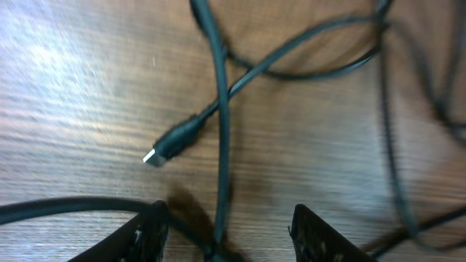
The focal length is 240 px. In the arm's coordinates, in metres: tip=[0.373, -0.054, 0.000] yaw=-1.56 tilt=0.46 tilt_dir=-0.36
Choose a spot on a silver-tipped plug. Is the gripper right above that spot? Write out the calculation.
Silver-tipped plug: pixel (171, 143)
Where the gripper would land: (227, 206)
Gap right in the picture ≈ -0.024 m
Gap up in the picture ≈ 0.029 m
Picture right, in the arm's axes = (cos(yaw), sin(yaw)) = (cos(-1.56), sin(-1.56)) = (0.011, -1.000)
Picture up, in the arm's axes = (-sin(yaw), cos(yaw)) = (1.000, 0.011)
Move = gap right · picture right + gap up · picture up = -0.024 · (0.011, -1.000) + 0.029 · (1.000, 0.011) = (0.029, 0.024) m
Target = tip + move = (0.373, -0.054) + (0.029, 0.024) = (0.402, -0.030) m
Distance to move = √(0.029² + 0.024²) = 0.038 m
Lined up (within 0.02 m)? 0.038 ≥ 0.02, so no
